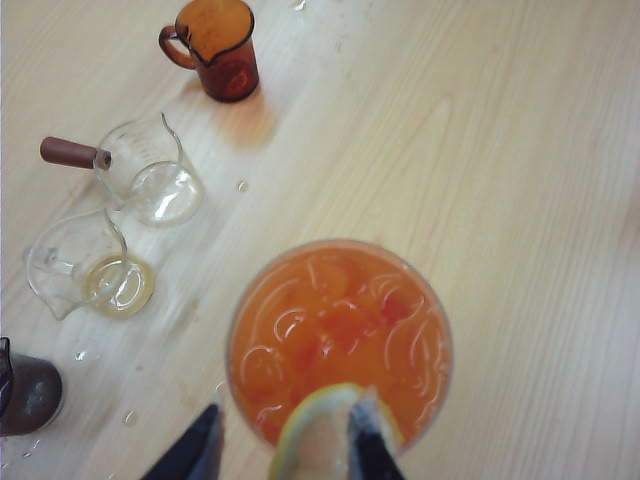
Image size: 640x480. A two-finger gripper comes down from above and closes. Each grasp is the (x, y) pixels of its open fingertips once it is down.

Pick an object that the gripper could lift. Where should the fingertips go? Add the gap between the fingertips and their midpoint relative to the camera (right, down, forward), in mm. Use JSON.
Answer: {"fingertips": [[84, 193], [91, 144]], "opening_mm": 43, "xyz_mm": [-185, -56, 352]}

